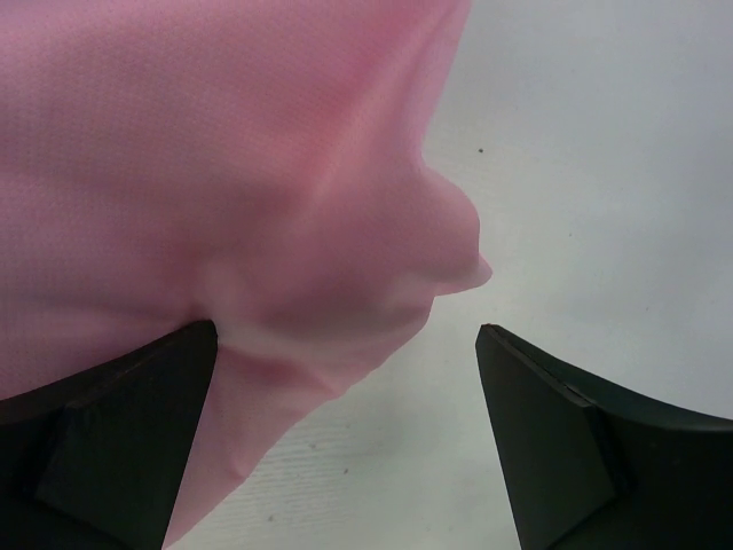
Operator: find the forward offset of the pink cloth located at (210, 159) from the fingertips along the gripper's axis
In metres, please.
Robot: Close to 0.034 m.
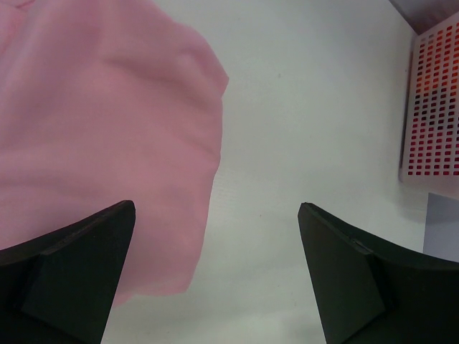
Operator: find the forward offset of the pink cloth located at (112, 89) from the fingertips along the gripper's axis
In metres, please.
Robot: Close to 0.091 m.
